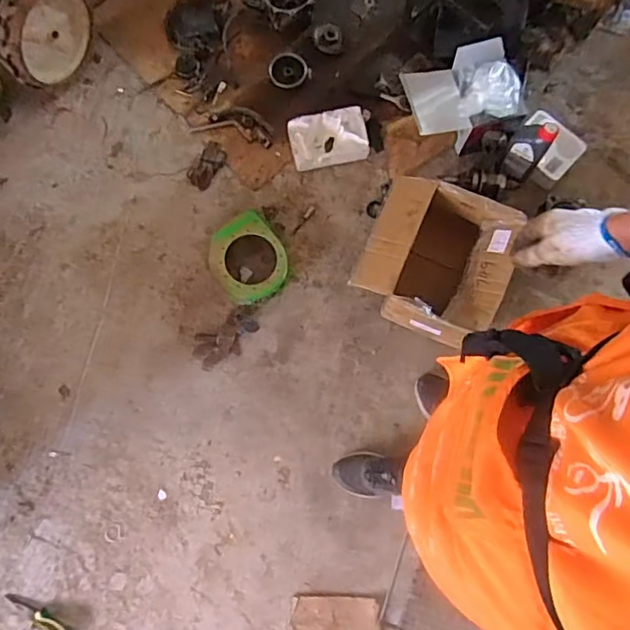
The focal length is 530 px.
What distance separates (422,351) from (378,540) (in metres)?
0.51

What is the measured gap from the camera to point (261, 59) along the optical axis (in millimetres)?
1845

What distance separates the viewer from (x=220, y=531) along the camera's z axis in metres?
1.33

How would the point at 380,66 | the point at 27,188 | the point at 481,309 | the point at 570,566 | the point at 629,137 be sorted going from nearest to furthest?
the point at 570,566 → the point at 481,309 → the point at 27,188 → the point at 629,137 → the point at 380,66

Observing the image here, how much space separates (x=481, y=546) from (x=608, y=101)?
1.81 metres

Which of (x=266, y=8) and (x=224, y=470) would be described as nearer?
(x=224, y=470)

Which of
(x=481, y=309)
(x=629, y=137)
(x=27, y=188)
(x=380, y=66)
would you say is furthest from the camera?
(x=380, y=66)

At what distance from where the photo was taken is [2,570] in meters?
1.29

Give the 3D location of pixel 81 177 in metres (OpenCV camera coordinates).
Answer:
(-0.728, -0.428, 1.657)

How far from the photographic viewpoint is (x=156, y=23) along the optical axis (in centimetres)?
192.2

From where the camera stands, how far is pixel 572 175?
1.68 meters

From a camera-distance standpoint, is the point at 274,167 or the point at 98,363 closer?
the point at 98,363

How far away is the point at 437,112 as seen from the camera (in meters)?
1.52

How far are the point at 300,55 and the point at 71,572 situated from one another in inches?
66.20

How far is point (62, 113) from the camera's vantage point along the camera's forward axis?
1717 millimetres

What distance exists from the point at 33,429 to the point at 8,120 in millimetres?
979

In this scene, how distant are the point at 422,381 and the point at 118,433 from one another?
819 millimetres

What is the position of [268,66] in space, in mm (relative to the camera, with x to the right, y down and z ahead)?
(-159, -844, 1808)

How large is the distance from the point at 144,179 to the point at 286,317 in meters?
0.63

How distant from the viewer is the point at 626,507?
32.7cm

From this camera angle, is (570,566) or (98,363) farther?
(98,363)

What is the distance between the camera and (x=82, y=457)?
1.37 metres

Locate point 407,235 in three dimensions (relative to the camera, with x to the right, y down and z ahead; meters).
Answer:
(0.240, -0.205, 1.378)
